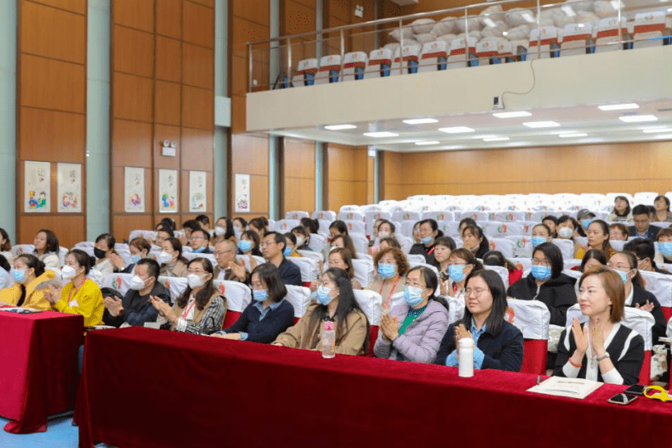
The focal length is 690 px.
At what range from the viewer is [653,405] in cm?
255

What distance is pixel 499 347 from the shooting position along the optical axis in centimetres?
371

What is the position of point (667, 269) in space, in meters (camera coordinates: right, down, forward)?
(3.04, 0.41, 6.35)

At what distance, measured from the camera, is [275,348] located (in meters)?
3.77

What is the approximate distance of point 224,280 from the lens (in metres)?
6.01

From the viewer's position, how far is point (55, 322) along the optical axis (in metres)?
4.67

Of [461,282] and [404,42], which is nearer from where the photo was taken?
[461,282]

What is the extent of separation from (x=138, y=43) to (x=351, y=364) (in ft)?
40.1

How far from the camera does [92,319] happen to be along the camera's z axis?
5.62 metres

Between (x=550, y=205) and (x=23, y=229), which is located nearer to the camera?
(x=23, y=229)

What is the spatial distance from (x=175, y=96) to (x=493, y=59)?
6.72m

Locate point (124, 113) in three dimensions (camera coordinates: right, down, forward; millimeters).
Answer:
(-4242, -2216, 13743)

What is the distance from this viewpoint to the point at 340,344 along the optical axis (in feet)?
13.9

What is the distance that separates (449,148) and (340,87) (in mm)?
8636

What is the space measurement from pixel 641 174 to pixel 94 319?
18.0m

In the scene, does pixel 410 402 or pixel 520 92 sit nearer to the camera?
pixel 410 402

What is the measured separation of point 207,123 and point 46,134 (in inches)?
162

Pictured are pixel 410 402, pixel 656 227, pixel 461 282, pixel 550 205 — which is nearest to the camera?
pixel 410 402

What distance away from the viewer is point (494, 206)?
17.7 meters

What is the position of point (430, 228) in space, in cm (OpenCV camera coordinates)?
(119, 5, 865)

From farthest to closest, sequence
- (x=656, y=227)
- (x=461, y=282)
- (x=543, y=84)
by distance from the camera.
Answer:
1. (x=543, y=84)
2. (x=656, y=227)
3. (x=461, y=282)

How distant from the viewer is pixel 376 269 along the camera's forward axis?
604 centimetres

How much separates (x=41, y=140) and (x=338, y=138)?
28.2 feet
